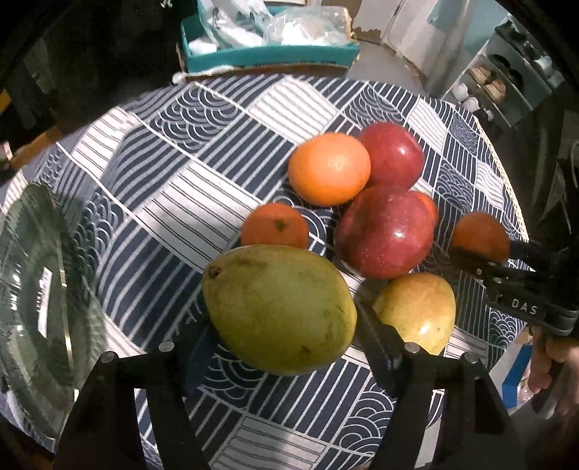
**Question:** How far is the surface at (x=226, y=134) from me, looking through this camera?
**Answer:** about 7.2 inches

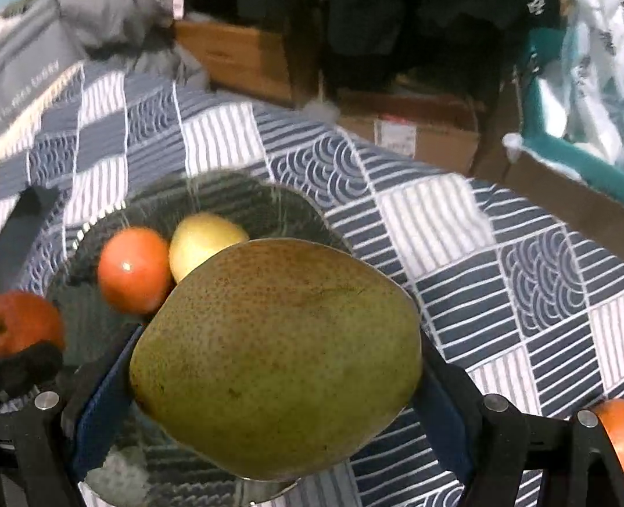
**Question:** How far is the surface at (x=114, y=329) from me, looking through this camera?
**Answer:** about 10.2 inches

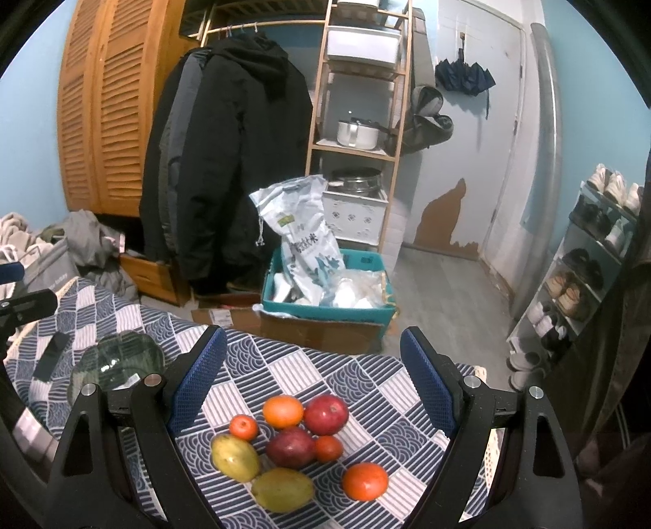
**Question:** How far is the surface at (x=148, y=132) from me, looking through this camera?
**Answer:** about 23.8 inches

